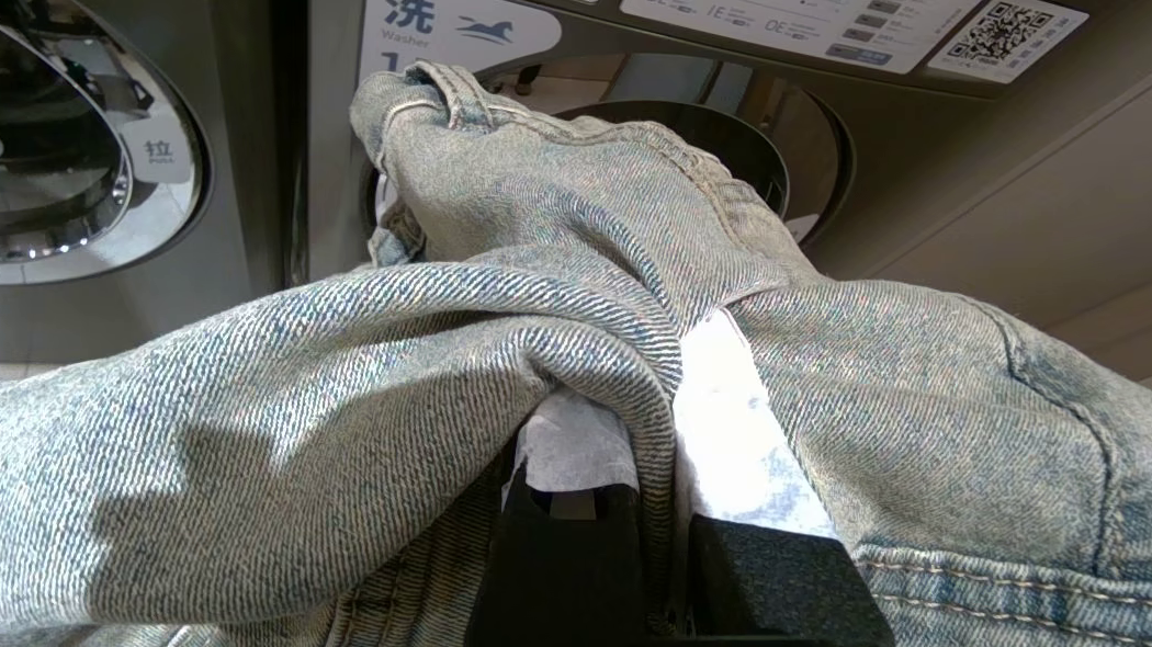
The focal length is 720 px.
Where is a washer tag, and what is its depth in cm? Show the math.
Pixel: (461, 30)
Edges: (362, 27), (544, 11)
Size in the image = √((544 - 362)² + (27 - 11)²) = 183 px
Actual size ≈ 14.5 cm
Depth = focal length × actual size / size in the image = 720 × 14.5 / 183 = 57.0 cm
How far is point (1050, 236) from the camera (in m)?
0.943
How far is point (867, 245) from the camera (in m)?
0.955
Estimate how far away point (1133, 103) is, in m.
0.710
